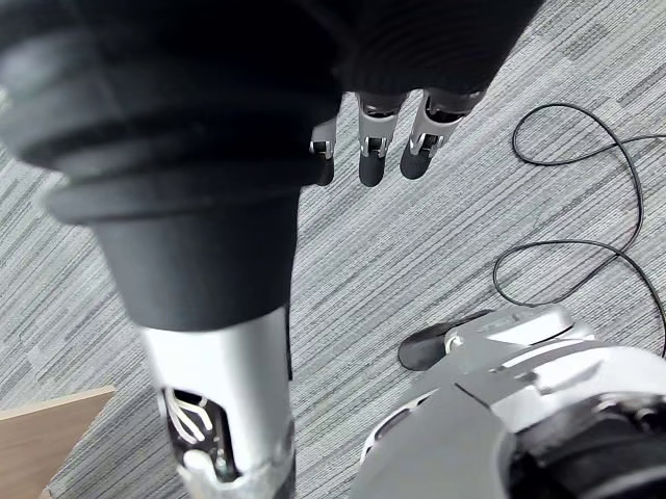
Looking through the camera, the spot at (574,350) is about 13.5cm away.
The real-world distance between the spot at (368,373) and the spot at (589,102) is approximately 63.9cm.
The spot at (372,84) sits 6.3cm from the camera.
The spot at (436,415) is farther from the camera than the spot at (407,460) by 2.3cm.
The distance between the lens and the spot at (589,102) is 55.4cm.
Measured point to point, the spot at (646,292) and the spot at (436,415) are 60.0cm apart.
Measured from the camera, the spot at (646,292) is 50.2cm away.
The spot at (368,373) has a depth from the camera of 60.4cm.
